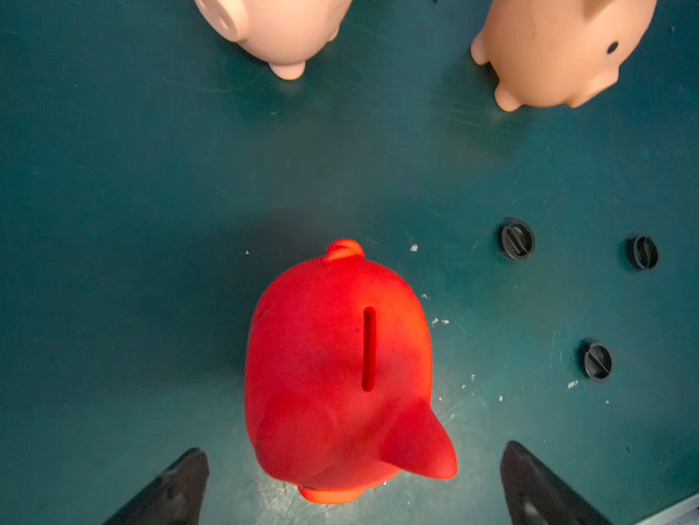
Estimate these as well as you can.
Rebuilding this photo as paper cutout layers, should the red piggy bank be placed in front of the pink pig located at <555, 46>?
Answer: yes
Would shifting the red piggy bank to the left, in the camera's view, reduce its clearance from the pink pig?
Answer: no
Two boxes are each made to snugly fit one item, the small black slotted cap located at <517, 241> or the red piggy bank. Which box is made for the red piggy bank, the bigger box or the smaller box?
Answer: the bigger box
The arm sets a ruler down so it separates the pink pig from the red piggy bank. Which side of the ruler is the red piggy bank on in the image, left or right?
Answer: left
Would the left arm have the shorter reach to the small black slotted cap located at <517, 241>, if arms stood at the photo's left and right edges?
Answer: no
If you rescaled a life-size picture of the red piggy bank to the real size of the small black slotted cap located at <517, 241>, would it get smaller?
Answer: yes
